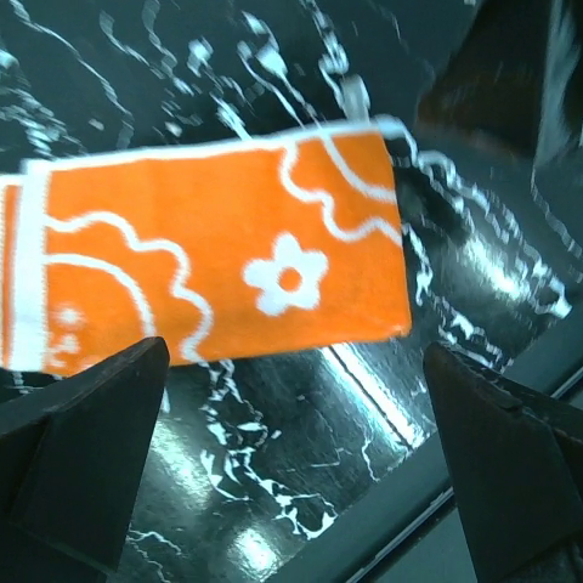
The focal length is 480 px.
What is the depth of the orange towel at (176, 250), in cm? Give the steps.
Actual size: about 13.1 cm
Opposite edges: (164, 148), (190, 362)
Size in pixels = sqrt((190 - 164)^2 + (362 - 148)^2) = 216 px
Depth = focal length * actual size / size in pixels = 480 * 13.1 / 216 = 29.1 cm
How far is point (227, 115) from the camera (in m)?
0.308
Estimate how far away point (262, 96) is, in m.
0.311
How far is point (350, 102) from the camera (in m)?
0.315
